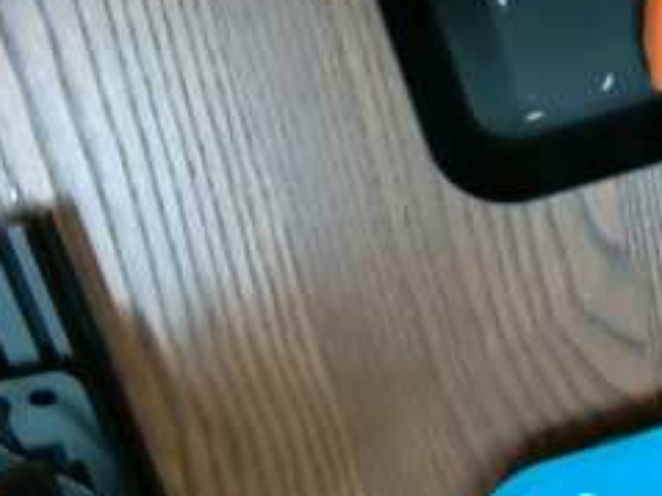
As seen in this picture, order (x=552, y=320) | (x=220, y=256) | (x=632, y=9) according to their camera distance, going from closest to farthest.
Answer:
(x=632, y=9), (x=552, y=320), (x=220, y=256)

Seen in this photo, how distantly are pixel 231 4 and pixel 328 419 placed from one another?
0.16 metres

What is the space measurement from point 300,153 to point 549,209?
90 millimetres

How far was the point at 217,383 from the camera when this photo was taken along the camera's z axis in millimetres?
368

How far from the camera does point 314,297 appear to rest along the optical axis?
34.4 centimetres

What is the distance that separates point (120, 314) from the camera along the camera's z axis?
14.38 inches

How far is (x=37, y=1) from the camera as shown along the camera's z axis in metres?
0.33

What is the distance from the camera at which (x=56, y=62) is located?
0.33 m

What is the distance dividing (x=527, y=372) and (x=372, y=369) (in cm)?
5.9

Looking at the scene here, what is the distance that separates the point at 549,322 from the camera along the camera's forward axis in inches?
12.85

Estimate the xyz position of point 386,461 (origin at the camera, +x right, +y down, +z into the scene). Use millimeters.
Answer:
(24, 84, 364)

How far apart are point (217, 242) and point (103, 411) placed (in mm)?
75

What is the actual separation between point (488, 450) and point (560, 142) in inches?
5.10

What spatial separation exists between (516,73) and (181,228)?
13.6cm

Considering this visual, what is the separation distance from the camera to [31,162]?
34.9 cm

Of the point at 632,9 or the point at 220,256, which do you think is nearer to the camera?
the point at 632,9

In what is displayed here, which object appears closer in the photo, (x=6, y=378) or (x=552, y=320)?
(x=552, y=320)

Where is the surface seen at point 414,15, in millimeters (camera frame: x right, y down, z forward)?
(27, -74, 282)

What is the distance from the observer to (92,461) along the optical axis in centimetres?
36.3

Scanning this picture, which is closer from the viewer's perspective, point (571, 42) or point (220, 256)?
point (571, 42)

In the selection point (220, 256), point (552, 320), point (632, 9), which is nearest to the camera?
point (632, 9)

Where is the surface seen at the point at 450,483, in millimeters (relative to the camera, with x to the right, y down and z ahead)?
(49, 94, 362)

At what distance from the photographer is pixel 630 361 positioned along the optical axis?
325 mm
